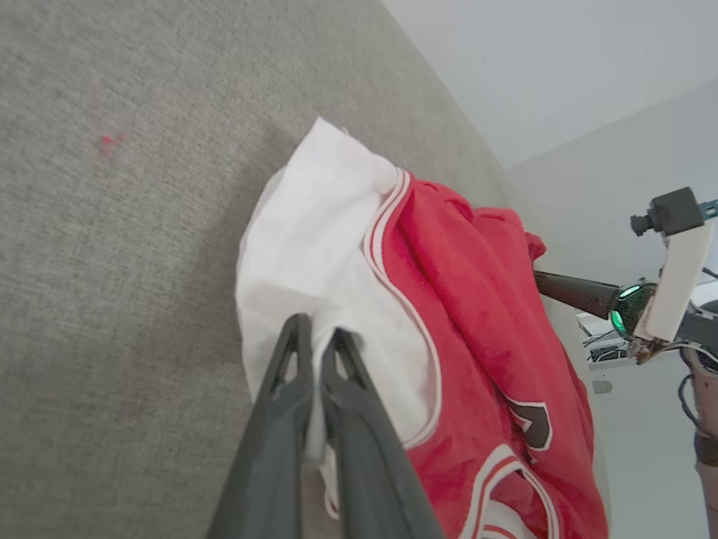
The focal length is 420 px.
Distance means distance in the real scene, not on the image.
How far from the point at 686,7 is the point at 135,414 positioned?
0.754 m

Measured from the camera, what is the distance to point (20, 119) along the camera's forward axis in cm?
9.7

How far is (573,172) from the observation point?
0.871 m

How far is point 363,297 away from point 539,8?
569mm

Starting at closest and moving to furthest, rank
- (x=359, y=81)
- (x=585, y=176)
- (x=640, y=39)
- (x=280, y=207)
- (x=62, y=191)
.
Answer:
(x=62, y=191)
(x=280, y=207)
(x=359, y=81)
(x=640, y=39)
(x=585, y=176)

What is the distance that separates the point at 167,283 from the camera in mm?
119

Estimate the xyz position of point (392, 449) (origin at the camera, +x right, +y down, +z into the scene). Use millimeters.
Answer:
(5, 28, 66)

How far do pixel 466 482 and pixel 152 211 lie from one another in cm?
17.7

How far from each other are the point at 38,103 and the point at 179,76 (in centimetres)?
4.9

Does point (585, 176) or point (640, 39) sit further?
point (585, 176)

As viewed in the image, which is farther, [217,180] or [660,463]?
[660,463]

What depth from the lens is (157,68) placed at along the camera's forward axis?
131mm

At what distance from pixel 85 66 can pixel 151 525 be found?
5.14 inches

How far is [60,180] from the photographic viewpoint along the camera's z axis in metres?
0.101

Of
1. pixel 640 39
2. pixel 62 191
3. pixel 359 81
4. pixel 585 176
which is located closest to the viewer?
pixel 62 191

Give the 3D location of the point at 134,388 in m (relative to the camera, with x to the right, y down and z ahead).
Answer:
(-0.060, 0.032, 0.107)

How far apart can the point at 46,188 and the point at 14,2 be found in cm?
5.5

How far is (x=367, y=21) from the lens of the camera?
26.7cm

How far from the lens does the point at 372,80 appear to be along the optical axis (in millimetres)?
243

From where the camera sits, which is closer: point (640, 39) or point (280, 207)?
point (280, 207)

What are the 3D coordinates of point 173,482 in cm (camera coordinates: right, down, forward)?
(-5.2, 5.9, 11.3)

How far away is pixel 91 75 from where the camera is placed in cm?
11.3

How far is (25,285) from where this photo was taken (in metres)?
0.092
